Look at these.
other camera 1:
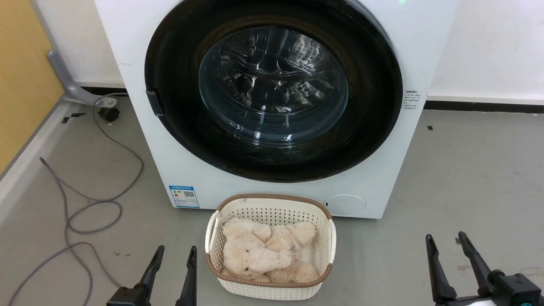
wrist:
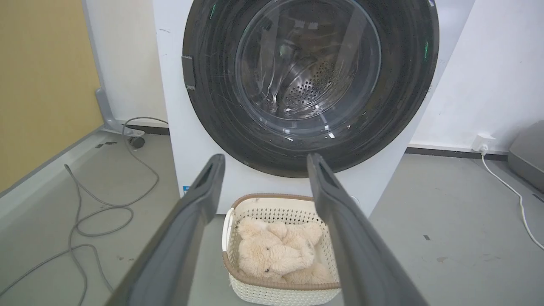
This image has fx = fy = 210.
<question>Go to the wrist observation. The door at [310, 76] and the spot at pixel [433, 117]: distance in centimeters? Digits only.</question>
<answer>93.5</answer>
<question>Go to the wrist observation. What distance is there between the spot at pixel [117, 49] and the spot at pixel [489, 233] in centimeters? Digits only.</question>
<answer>165.4</answer>
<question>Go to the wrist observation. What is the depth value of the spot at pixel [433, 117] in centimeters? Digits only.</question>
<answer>104.2</answer>
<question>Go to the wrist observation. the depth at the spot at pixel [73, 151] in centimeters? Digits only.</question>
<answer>84.1</answer>
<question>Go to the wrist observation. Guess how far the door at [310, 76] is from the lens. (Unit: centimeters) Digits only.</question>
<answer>47.9</answer>
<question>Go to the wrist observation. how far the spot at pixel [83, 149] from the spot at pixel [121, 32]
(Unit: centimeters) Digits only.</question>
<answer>53.5</answer>
